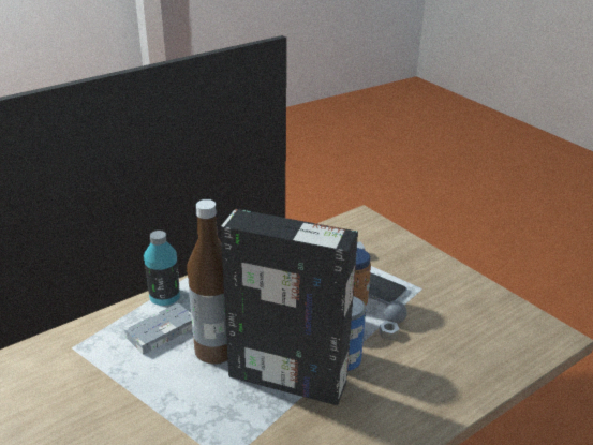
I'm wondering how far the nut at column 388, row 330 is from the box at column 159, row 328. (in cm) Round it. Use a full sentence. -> A straight line from the box at column 159, row 328 to the nut at column 388, row 330 would be 42 cm long.
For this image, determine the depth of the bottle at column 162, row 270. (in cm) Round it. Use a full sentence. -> The camera is separated from the bottle at column 162, row 270 by 126 cm.
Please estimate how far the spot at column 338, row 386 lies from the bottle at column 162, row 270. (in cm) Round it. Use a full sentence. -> Going straight from the spot at column 338, row 386 to the bottle at column 162, row 270 covers 41 cm.
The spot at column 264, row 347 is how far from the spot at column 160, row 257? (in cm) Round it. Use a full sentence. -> The distance separating the spot at column 160, row 257 and the spot at column 264, row 347 is roughly 30 cm.
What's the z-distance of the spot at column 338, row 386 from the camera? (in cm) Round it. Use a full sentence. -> Relative to the camera, the spot at column 338, row 386 sits at a depth of 106 cm.
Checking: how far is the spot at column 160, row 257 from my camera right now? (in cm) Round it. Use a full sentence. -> The camera is separated from the spot at column 160, row 257 by 125 cm.
